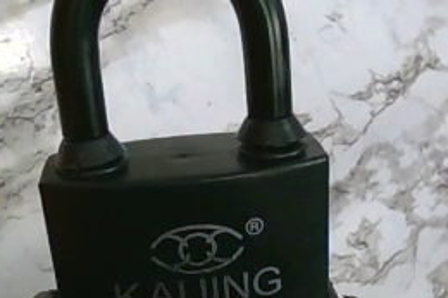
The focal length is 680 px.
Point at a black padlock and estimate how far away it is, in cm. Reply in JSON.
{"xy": [199, 297], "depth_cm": 12.3}
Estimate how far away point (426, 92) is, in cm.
47.3
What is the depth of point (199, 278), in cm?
12.2
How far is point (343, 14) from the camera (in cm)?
41.6
